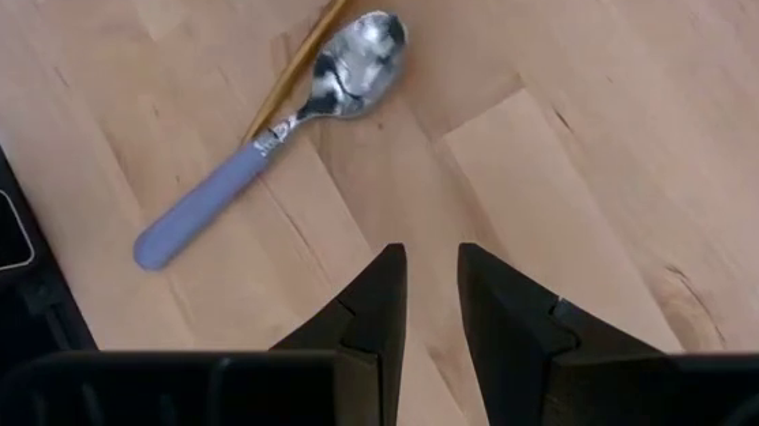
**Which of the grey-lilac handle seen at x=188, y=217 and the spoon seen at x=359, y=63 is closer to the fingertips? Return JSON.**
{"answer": "spoon"}

